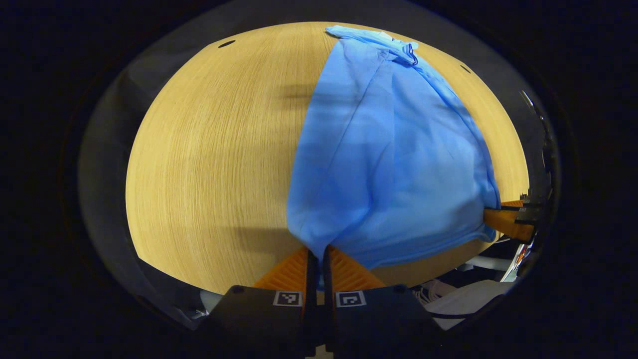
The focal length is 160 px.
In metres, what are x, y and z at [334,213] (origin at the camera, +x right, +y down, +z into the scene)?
(0.014, 0.030, 0.138)

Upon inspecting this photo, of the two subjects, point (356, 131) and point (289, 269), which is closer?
point (289, 269)

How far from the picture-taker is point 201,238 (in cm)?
12.9

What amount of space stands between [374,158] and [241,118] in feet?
0.502

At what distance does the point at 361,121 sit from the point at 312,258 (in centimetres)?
15.8

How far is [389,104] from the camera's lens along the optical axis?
160mm

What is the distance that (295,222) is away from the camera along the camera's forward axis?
137 mm

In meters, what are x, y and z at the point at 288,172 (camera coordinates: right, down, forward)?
(-0.028, -0.011, 0.145)

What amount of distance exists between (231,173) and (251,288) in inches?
4.74

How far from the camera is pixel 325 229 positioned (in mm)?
134

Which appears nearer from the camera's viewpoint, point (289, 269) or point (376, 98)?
point (289, 269)

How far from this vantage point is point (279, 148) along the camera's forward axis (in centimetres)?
14.8

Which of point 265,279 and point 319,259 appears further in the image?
point 319,259

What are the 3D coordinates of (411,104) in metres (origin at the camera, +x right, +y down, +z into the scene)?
(0.124, -0.118, 0.163)

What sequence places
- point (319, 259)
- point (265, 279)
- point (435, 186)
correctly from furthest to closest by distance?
point (435, 186)
point (319, 259)
point (265, 279)

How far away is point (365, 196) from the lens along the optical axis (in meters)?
0.143

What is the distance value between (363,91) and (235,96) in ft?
0.543

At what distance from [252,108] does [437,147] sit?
23.1cm

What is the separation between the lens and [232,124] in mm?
152

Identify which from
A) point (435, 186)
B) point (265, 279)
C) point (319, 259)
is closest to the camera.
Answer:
point (265, 279)

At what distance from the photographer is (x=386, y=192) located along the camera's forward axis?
0.143 m

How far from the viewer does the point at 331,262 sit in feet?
0.363

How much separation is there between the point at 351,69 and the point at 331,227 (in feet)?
0.771
